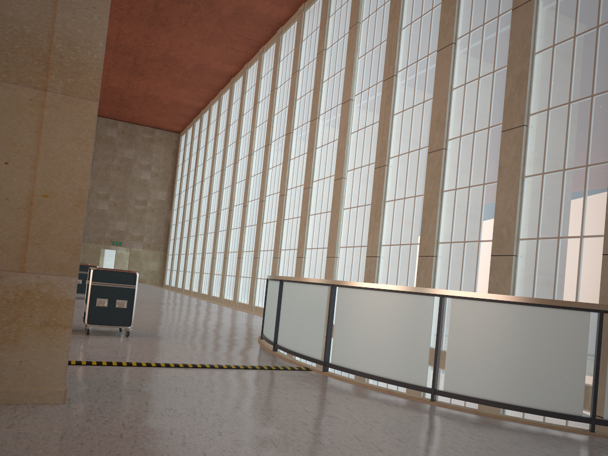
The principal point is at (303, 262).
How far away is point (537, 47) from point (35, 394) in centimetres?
1435

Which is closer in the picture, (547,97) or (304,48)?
(547,97)

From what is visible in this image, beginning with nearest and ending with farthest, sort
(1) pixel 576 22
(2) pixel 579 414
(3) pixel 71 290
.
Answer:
1. (3) pixel 71 290
2. (2) pixel 579 414
3. (1) pixel 576 22

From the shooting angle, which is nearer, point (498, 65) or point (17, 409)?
point (17, 409)

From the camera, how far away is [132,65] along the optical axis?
1622 inches

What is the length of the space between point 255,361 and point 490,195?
8709 mm

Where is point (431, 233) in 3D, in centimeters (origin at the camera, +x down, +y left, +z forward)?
(-96, -414, 1709)

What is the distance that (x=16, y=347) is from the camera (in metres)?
5.82

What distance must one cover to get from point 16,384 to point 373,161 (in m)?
17.3

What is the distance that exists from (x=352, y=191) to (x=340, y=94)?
526cm

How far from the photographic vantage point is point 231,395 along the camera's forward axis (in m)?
7.28

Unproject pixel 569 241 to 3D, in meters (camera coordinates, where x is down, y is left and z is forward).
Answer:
(-0.49, -6.35, 12.56)

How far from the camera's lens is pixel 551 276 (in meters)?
12.9

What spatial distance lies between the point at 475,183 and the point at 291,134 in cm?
1542

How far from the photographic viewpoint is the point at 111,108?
52971 millimetres

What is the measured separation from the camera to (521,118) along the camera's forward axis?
14.1m

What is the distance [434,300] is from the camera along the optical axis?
55.1 ft

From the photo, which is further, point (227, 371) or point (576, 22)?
point (576, 22)

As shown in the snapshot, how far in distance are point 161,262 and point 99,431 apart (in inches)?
2204

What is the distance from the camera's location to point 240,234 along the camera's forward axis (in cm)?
3553

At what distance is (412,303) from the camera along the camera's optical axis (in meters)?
8.59

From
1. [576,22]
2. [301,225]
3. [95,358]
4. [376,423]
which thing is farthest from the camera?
[301,225]

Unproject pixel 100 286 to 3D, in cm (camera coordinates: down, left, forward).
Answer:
(55, 462, 1194)
